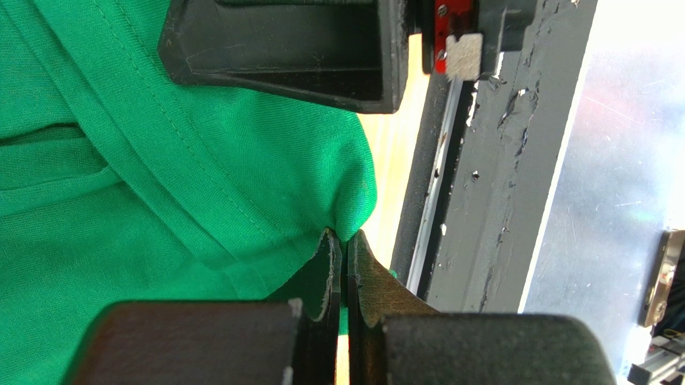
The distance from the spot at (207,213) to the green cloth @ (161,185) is 1.9 cm.
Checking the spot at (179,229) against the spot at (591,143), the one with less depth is the spot at (179,229).
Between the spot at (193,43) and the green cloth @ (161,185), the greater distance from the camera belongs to the green cloth @ (161,185).
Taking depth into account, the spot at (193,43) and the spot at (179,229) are 6.6 cm apart.
